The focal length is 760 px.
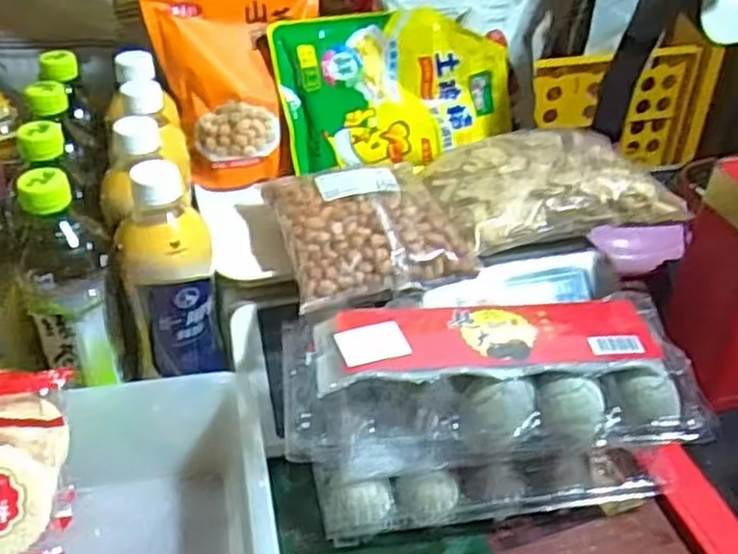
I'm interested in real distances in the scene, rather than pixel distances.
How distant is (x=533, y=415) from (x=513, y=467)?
0.05 m

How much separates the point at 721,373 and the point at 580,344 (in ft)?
0.66

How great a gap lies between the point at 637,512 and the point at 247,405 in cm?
28.1

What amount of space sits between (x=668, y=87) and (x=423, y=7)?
44.0cm

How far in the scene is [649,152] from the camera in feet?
3.33

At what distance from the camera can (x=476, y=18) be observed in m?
0.69

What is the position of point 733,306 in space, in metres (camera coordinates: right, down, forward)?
(0.270, 0.022, 0.581)

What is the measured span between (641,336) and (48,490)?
385 millimetres

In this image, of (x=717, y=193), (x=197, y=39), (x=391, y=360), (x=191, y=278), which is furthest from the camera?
(x=197, y=39)

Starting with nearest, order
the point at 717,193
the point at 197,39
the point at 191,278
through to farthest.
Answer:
1. the point at 191,278
2. the point at 717,193
3. the point at 197,39

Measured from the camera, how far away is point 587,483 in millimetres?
510

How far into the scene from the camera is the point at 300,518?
21.34 inches

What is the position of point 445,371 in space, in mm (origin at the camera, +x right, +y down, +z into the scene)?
(45, 55, 452)

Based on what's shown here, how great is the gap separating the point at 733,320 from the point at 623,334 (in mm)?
150

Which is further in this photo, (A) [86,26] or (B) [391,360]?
(A) [86,26]

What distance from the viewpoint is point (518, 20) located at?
73.1 cm

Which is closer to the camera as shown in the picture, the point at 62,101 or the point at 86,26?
the point at 62,101

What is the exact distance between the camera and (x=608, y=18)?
902 millimetres

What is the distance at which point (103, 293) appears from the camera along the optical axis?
0.51 meters

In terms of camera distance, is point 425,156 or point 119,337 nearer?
point 119,337

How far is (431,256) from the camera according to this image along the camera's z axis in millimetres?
544

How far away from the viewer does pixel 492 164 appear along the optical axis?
65.5cm

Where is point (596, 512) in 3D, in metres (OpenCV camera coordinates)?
(0.158, 0.163, 0.538)
